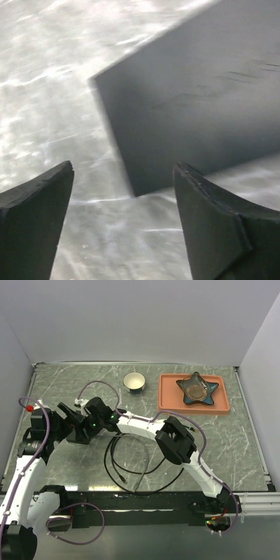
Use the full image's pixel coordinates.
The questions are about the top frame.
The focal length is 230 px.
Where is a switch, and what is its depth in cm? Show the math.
Pixel: (219, 99)
Opposite edges: (194, 17), (241, 162)
Apparent size = √((241 − 194)² + (162 − 17)²) = 152 px
True size ≈ 11.1 cm
Depth = focal length × true size / apparent size = 230 × 11.1 / 152 = 16.8 cm
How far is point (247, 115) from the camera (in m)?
0.16
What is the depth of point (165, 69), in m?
0.18
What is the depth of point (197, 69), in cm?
16.9
